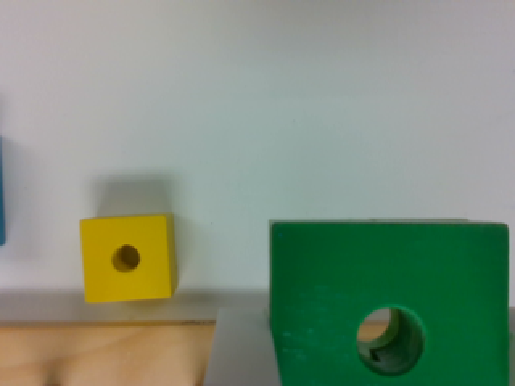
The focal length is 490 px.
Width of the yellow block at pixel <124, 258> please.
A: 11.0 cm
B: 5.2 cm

B

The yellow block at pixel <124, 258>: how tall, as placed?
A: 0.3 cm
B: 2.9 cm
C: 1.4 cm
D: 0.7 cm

B

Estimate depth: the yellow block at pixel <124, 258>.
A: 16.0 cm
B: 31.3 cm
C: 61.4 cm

B

